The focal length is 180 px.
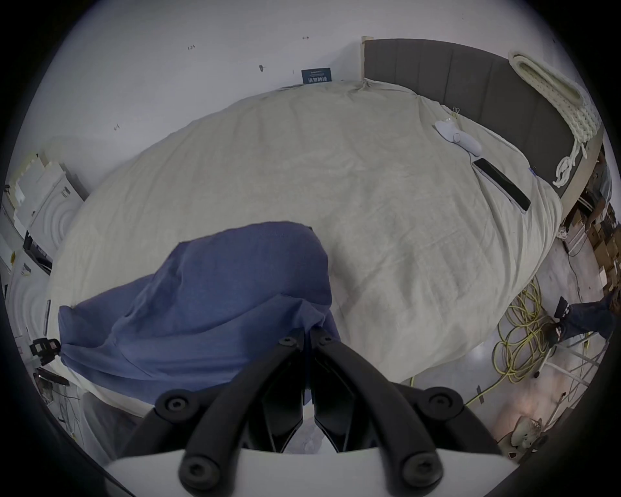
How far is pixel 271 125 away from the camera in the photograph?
1.273 ft

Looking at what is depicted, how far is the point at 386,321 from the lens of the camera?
0.141 metres

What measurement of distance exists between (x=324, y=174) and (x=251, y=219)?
0.402 feet

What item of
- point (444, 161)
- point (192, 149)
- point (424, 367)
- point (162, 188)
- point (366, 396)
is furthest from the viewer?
point (192, 149)

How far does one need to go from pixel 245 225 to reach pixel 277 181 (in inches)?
3.38

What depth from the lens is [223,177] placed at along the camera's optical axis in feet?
0.922

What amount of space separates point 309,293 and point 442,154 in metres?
0.355

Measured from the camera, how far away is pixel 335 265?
174 millimetres

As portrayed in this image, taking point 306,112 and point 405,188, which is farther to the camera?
point 306,112

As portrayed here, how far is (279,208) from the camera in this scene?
22.3 cm

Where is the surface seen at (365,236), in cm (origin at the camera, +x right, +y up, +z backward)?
(5.7, 1.3, -18.8)

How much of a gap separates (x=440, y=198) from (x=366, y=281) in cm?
16.8

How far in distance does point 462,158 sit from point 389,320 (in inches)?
14.29

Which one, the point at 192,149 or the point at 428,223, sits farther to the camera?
the point at 192,149

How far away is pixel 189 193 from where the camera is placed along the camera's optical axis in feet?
0.891

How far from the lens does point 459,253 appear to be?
0.546 ft

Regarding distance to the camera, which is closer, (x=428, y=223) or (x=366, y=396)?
(x=366, y=396)

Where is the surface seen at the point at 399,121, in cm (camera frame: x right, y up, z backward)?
(21.6, 31.0, -34.3)

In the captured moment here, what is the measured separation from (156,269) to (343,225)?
25.4cm

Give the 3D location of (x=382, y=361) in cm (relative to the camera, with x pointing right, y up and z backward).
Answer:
(5.9, -9.2, -12.5)

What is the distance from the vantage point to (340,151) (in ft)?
0.928

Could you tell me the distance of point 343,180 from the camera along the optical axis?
0.240 meters

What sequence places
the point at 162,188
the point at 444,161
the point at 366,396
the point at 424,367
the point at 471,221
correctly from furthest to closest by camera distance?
the point at 162,188 > the point at 444,161 > the point at 471,221 > the point at 424,367 > the point at 366,396
